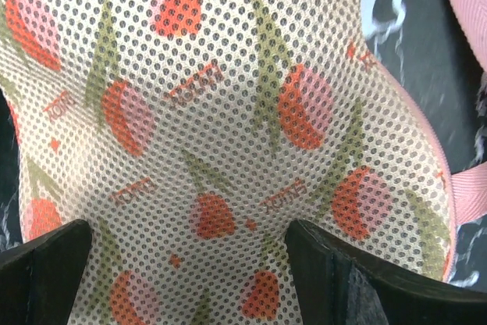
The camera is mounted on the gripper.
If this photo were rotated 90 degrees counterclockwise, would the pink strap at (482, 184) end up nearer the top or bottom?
Top

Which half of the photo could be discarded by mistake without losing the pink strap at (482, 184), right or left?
Left

